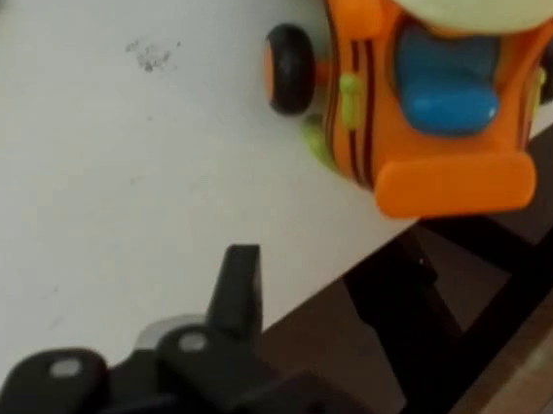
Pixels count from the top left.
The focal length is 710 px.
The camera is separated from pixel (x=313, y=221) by 27cm.
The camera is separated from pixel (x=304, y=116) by 25cm.
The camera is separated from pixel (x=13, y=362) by 27cm.
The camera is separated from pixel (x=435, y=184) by 20cm.
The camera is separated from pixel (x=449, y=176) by 20cm.
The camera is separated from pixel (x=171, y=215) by 26cm.
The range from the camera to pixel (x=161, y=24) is 23cm.
